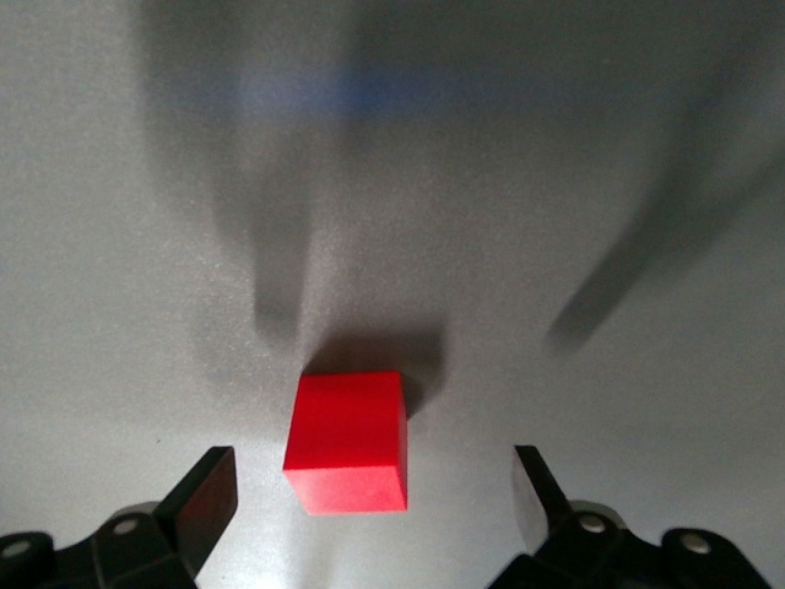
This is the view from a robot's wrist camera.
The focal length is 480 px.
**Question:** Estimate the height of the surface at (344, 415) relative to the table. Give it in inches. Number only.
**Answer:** 0.6

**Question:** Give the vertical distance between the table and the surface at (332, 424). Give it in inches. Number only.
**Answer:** 0.7

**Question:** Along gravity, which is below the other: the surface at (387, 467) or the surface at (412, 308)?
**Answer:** surface at (412, 308)

